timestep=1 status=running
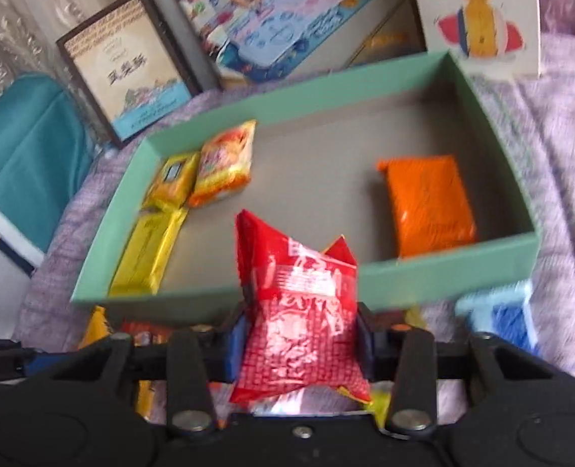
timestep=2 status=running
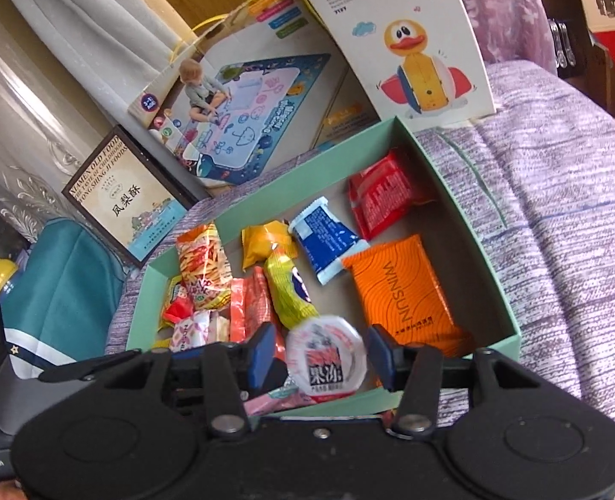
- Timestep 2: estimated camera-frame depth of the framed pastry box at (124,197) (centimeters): 50.3
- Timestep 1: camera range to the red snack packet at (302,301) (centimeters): 13.3
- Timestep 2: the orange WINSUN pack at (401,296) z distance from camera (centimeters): 21.2
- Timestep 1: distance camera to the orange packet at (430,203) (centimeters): 26.0
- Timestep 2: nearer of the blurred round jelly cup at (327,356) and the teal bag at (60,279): blurred round jelly cup
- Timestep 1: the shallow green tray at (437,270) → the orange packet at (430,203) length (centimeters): 7.0
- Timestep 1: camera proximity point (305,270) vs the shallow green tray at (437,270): point (305,270)
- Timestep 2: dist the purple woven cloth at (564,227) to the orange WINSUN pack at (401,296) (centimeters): 13.9
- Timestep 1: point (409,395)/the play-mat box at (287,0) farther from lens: play-mat box at (287,0)
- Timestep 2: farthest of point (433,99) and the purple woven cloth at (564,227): point (433,99)
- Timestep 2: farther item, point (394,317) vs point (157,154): point (157,154)
